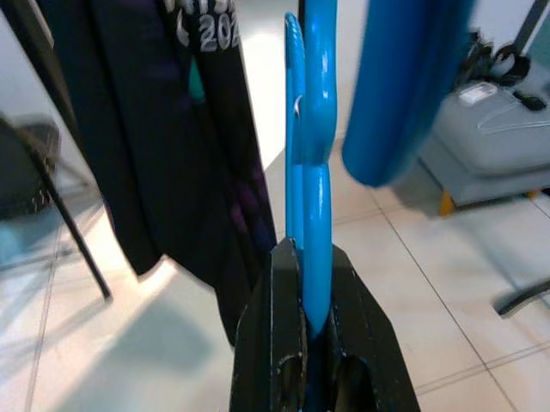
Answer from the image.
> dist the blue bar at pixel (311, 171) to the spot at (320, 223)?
about 1.1 centimetres
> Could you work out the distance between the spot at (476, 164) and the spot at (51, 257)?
about 127.3 centimetres
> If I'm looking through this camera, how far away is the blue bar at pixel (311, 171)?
about 7.3 centimetres
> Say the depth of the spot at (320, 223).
about 7.0 centimetres
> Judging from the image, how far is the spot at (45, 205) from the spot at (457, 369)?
about 107.6 centimetres
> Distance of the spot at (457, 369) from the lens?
about 85.2 centimetres
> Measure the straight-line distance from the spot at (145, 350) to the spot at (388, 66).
about 99.4 centimetres
